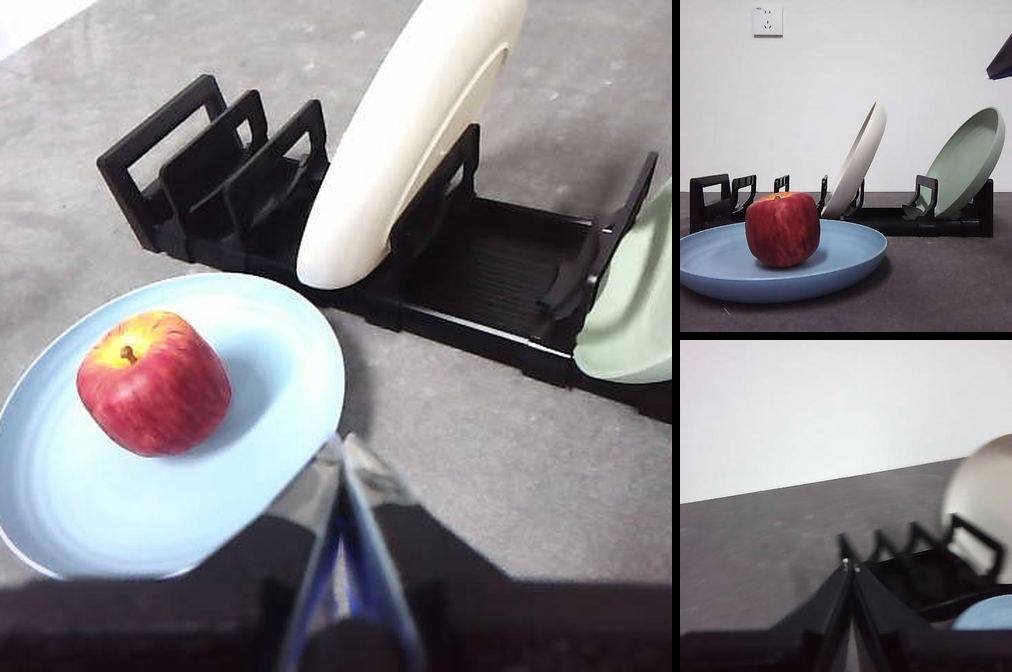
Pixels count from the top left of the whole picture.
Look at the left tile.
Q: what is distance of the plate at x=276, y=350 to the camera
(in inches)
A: 14.9 in
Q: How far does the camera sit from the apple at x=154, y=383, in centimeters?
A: 30.0 cm
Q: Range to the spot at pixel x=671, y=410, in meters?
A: 0.303 m
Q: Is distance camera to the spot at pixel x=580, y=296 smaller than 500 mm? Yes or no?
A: yes
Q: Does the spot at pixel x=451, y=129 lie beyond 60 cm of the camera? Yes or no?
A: no
